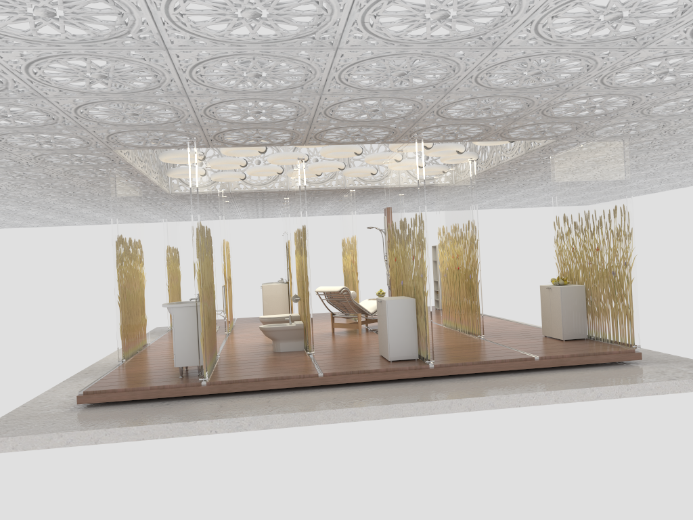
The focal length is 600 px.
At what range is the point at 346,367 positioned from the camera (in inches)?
270

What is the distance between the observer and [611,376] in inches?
254

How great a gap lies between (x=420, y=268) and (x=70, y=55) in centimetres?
409

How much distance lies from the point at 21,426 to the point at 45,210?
10.0 metres

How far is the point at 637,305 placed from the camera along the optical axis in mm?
7078

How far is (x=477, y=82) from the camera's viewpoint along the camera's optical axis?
5.53 m

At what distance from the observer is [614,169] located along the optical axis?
7.28 metres

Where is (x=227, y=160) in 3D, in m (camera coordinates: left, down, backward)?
(2.05, -1.71, -10.35)

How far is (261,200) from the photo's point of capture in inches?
569

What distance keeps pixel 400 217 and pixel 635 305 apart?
9.84ft

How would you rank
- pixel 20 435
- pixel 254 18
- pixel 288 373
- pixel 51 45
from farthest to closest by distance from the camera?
pixel 288 373 → pixel 20 435 → pixel 51 45 → pixel 254 18

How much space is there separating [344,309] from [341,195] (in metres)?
4.64

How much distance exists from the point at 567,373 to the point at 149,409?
14.7 feet

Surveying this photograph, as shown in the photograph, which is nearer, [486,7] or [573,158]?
[486,7]

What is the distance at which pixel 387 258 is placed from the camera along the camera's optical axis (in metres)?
13.8

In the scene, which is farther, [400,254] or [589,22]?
[400,254]

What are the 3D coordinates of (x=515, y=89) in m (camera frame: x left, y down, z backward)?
(-1.64, -1.66, -5.82)

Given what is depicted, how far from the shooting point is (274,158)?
33.5 ft

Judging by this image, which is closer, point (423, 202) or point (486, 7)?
point (486, 7)

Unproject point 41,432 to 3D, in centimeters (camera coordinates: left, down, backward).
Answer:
(270, 152, -531)

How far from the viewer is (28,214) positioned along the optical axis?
1503 centimetres

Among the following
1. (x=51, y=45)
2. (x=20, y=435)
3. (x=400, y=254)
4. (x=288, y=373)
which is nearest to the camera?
(x=51, y=45)

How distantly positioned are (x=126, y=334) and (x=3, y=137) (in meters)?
2.95
